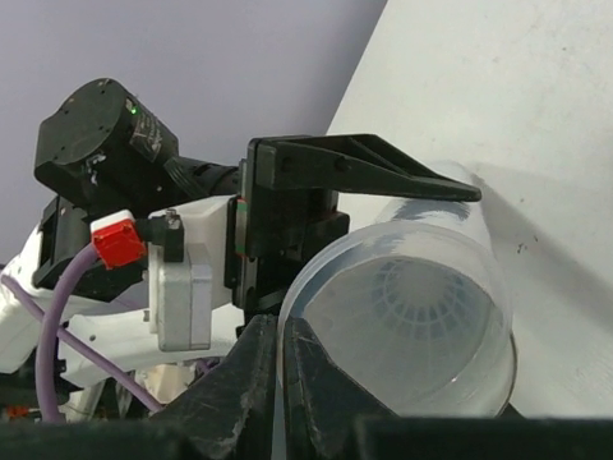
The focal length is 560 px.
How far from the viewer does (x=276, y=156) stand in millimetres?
267

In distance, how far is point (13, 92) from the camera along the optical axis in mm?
630

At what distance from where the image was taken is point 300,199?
0.309m

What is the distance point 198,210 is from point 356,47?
55.4 cm

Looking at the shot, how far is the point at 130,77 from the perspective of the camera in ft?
2.206

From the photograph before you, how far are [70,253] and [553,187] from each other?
378 millimetres

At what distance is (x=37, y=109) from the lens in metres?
0.646

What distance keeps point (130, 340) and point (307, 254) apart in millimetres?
293

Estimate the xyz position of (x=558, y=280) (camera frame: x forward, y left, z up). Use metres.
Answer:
(0.443, -0.200, -0.040)

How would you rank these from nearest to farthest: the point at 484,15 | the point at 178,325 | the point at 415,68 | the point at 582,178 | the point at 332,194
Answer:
the point at 178,325 → the point at 332,194 → the point at 582,178 → the point at 484,15 → the point at 415,68

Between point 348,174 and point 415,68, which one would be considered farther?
point 415,68

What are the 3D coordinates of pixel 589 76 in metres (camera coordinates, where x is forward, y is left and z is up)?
(0.461, -0.230, 0.125)

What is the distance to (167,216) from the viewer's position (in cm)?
24.7

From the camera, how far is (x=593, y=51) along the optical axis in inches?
18.25

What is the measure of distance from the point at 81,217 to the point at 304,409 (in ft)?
1.011

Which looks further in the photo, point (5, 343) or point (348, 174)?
point (5, 343)

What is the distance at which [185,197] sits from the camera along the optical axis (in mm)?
337
